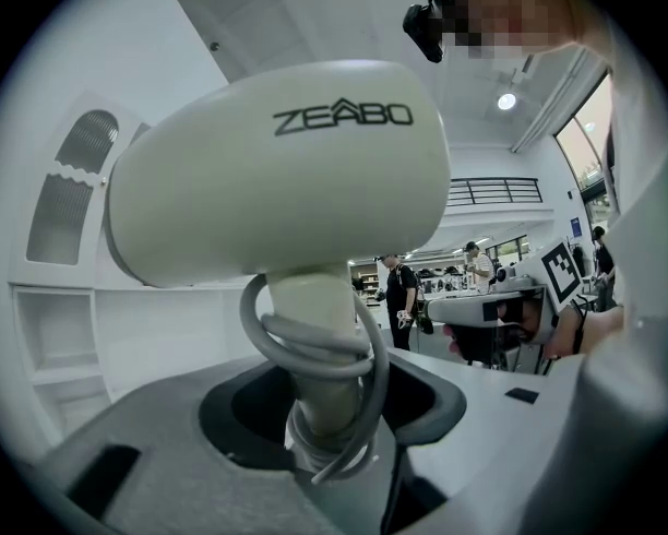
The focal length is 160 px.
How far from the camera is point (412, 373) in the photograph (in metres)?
0.065

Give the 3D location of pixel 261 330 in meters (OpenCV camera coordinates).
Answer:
(-0.034, 0.030, 0.071)

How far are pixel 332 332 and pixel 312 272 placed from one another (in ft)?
0.089

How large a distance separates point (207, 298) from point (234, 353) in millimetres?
378

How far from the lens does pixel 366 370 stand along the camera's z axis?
7.4 centimetres

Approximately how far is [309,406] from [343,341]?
5.3cm

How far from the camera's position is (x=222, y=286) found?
77.0 cm

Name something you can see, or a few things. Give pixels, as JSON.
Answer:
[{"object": "cream hair dryer", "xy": [277, 165]}]

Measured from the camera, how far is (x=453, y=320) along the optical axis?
0.486ft

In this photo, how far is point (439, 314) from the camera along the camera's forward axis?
0.535ft

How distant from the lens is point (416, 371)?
0.217 ft

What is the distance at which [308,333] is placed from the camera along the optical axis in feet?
0.219

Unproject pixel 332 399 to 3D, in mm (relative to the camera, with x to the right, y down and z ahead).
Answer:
(-1, 71, 75)

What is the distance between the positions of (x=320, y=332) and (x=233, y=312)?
1051mm

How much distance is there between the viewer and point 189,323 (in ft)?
2.315
